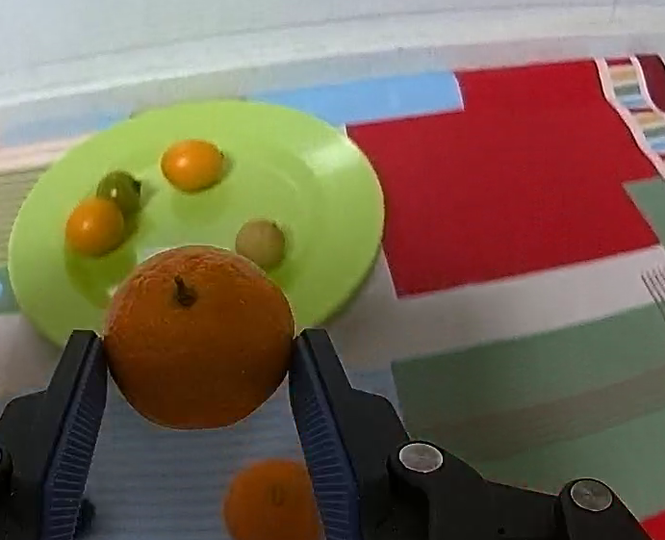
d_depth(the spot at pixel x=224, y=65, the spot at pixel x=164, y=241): 58 mm.
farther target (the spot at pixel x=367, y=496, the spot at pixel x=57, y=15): The spot at pixel x=57, y=15.
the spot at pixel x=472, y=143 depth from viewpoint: 386 mm.
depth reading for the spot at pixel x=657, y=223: 339 mm.
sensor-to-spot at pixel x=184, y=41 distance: 383 mm.
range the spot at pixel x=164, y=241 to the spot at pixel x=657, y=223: 308 mm.
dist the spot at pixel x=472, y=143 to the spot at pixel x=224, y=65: 179 mm.
